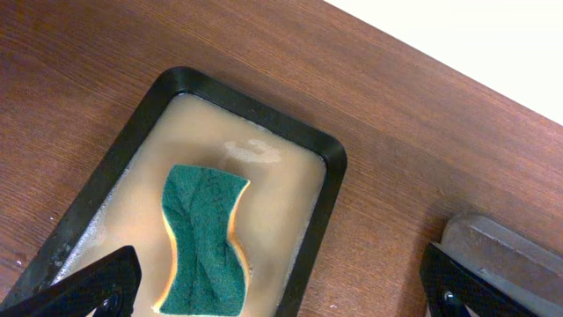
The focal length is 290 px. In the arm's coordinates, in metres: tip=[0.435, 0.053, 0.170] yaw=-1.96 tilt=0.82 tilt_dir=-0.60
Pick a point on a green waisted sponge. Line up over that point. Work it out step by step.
Green waisted sponge: at (208, 282)
Where the gripper would land: (239, 259)
Offset right in the image ≈ -0.023 m
Offset up in the image ≈ -0.017 m
Image right, in the arm's axes = (cos(yaw), sin(yaw)) = (cos(-1.96), sin(-1.96)) = (-0.379, -0.925)
Image up, in the arm's axes = (-sin(yaw), cos(yaw)) = (0.925, -0.379)
Move = offset right * image right + offset up * image up = -0.023 * (-0.379, -0.925) + (-0.017) * (0.925, -0.379) = (-0.007, 0.028) m
New position = tip + move = (0.435, 0.053) + (-0.007, 0.028) = (0.428, 0.081) m
Length of the move = sqrt((-0.007)^2 + 0.028^2) = 0.029 m
Already lined up (within 0.02 m)? 0.029 >= 0.02, so no
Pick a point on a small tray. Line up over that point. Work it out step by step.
Small tray: at (180, 80)
Where the gripper would land: (239, 259)
Offset right in the image ≈ -0.065 m
Offset up in the image ≈ 0.162 m
Image right, in the arm's axes = (cos(yaw), sin(yaw)) = (cos(-1.96), sin(-1.96)) = (-0.379, -0.925)
Image up, in the arm's axes = (-sin(yaw), cos(yaw)) = (0.925, -0.379)
Move = offset right * image right + offset up * image up = -0.065 * (-0.379, -0.925) + 0.162 * (0.925, -0.379) = (0.174, -0.001) m
New position = tip + move = (0.435, 0.053) + (0.174, -0.001) = (0.609, 0.052) m
Length of the move = sqrt(0.174^2 + (-0.001)^2) = 0.174 m
Already lined up (within 0.02 m)? 0.174 >= 0.02, so no
